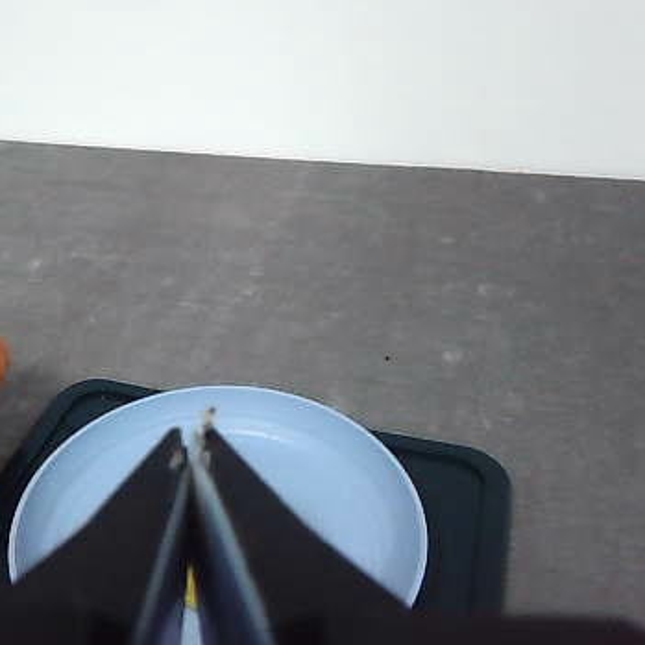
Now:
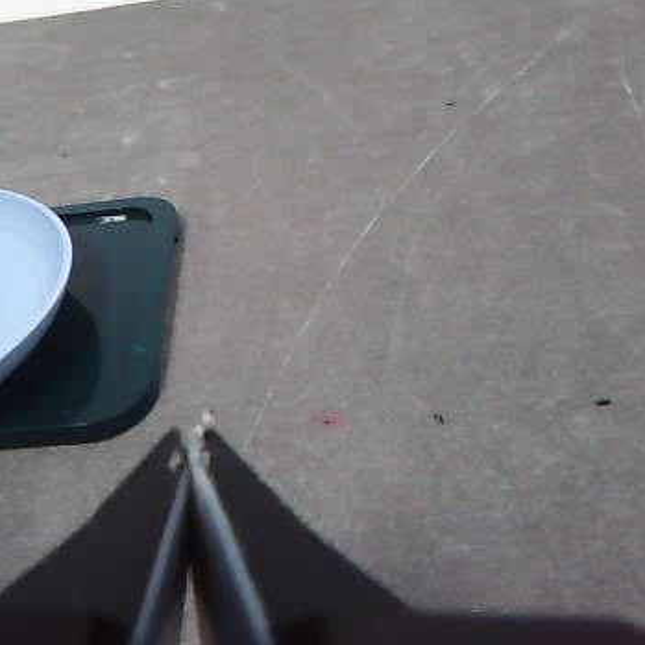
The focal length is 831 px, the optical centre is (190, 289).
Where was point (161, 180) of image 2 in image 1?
[486, 422]
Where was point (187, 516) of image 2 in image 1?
on the gripper
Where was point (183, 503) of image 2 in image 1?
on the gripper
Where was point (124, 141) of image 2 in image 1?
[447, 358]
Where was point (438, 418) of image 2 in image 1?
out of view
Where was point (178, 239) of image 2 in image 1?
[507, 510]
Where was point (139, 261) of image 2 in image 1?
[470, 527]
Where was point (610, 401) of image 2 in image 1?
out of view
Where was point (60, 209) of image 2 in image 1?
[391, 436]
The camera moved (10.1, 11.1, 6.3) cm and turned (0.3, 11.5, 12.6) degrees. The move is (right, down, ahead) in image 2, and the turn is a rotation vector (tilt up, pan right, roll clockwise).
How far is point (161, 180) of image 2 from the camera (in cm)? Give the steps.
Same point in image 1: (486, 422)
Lens distortion: small
Corrected for the turn = (486, 422) rotated by (-0.3, -11.5, -12.6) degrees = (331, 373)
Disparity in y = 373 - 180 = 193 px
Pixels from centre = 373 - 289 = 84 px
Depth = (focal length × move down - pixels from centre × move ahead) / disparity = (831 × 11.1 - 84 × 6.3) / 193 = (9224.1 - 529.2) / 193 = 8694.9 / 193 = 45.1 cm
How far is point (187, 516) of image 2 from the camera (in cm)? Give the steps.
Same point in image 1: it moves with the camera, so can't triangulate
Depth ≈ 11.2 cm
